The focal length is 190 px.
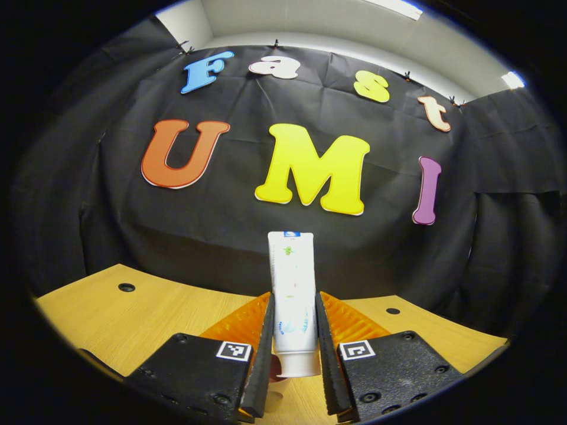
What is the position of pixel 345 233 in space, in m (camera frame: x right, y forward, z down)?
(0.187, 0.542, 0.071)

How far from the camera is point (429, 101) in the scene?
1.808ft

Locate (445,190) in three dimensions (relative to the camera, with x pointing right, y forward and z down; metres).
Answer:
(0.672, 0.569, -0.113)

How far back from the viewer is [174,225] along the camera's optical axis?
0.476 metres

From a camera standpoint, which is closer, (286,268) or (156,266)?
(286,268)

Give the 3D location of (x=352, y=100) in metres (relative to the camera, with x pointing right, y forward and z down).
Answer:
(0.253, 0.571, -0.492)

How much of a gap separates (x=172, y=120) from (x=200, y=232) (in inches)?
17.67

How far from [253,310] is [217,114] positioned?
645 millimetres

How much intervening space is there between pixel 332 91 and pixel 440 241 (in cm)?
82.6

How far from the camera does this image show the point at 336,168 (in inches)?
21.54

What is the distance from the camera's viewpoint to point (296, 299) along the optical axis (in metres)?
0.115

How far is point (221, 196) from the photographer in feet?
1.664

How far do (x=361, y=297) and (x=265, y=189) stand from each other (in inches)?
21.16

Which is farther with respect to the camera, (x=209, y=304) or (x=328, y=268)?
(x=328, y=268)

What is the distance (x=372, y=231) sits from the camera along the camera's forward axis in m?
0.550

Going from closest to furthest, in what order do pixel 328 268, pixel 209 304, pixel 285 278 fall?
pixel 285 278 < pixel 209 304 < pixel 328 268

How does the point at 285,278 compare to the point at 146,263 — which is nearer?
the point at 285,278

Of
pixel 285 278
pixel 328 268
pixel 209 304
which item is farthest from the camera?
pixel 328 268

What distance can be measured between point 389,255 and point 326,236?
0.265 metres

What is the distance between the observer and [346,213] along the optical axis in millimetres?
545

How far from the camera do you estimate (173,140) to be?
494mm

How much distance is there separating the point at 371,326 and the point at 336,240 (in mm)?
475

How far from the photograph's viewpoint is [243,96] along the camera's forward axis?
53.8 cm
